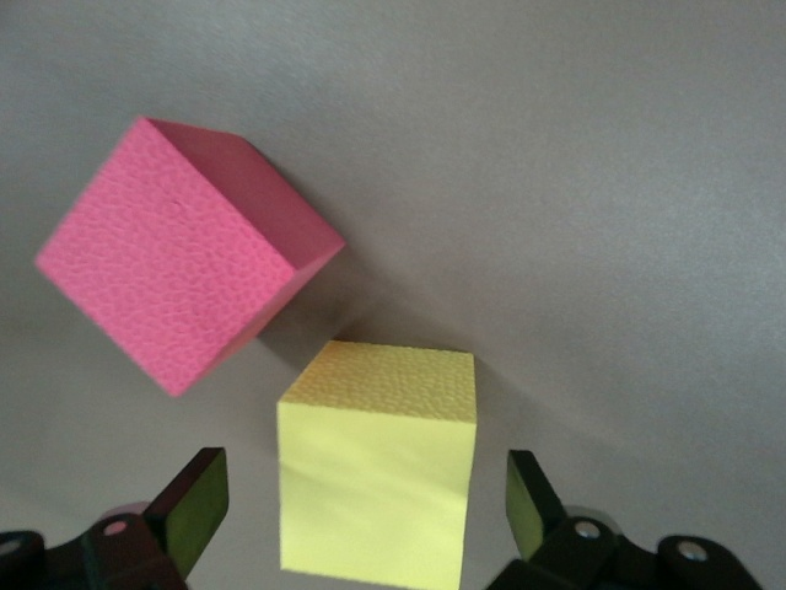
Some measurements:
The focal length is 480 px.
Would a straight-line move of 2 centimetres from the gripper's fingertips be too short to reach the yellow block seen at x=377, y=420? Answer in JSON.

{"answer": true}

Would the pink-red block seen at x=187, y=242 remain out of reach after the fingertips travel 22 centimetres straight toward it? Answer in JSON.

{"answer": false}

